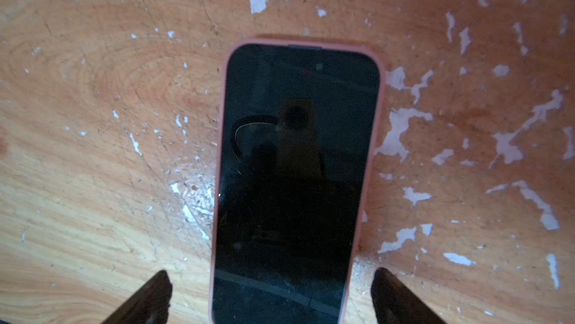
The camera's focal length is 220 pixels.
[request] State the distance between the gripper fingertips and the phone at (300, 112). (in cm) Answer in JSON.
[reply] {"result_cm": 7.2}
